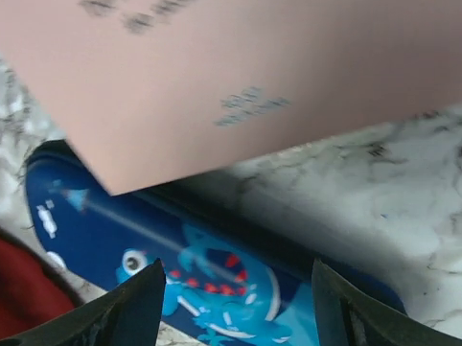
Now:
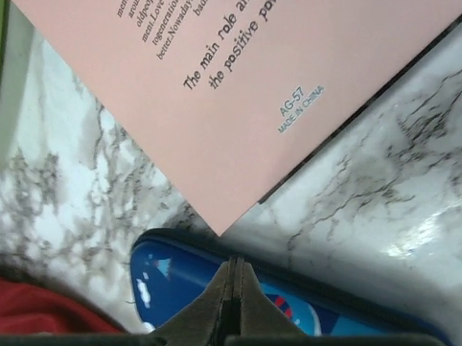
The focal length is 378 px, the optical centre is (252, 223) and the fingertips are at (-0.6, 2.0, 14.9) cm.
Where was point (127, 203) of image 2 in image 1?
[15, 102]
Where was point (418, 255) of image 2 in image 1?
[390, 220]
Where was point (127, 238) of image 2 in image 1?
[19, 146]
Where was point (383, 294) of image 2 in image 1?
[340, 251]
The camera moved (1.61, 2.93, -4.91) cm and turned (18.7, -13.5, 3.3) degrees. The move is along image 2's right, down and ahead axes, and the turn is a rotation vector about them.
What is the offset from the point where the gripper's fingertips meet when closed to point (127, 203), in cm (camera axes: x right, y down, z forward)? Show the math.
Match in image 1: (15, 102)
Lens distortion: small
Corrected for the turn = (15, 102) rotated by (-18.7, 13.5, -3.3) degrees = (130, 245)
Disparity in y = 245 − 203 = 42 px
Pixels from centre = 245 − 223 = 22 px
Depth = (focal length × move down − pixels from centre × move ahead) / disparity = (378 × 2.93 − 22 × (-4.91)) / 42 = (1107.54 − (-108.02)) / 42 = 1215.56 / 42 = 28.9 cm
Right of the camera = (x − centre x) × depth / focal length = (127 − 252) × 28.9 / 378 = -9.6 cm
Down from the camera = (y − centre y) × depth / focal length = (203 − 223) × 28.9 / 378 = -1.5 cm
From the fingertips = (right, down, depth) − fingertips = (-9.6, -1.5, 28.9) − (-0.6, 2.0, 14.9) = (-9.0, -3.5, 14.0) cm
If I closed now, would that point be between the fingertips? no
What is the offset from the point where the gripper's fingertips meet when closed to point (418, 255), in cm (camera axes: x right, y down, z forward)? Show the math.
Match in image 1: (390, 220)
Lens distortion: small
Corrected for the turn = (390, 220) rotated by (-18.7, 13.5, -3.3) degrees = (518, 344)
Disparity in x = 518 − 418 = 100 px
Pixels from centre = 518 − 252 = 266 px
Depth = (focal length × move right − pixels from centre × move ahead) / disparity = (378 × 1.61 − 266 × (-4.91)) / 100 = (608.58 − (-1306.06)) / 100 = 1914.64 / 100 = 19.1 cm
Right of the camera = (x − centre x) × depth / focal length = (418 − 252) × 19.1 / 378 = 8.4 cm
Down from the camera = (y − centre y) × depth / focal length = (255 − 223) × 19.1 / 378 = 1.6 cm
From the fingertips = (right, down, depth) − fingertips = (8.4, 1.6, 19.1) − (-0.6, 2.0, 14.9) = (9.0, -0.4, 4.2) cm
If I closed now, would that point be between the fingertips? no
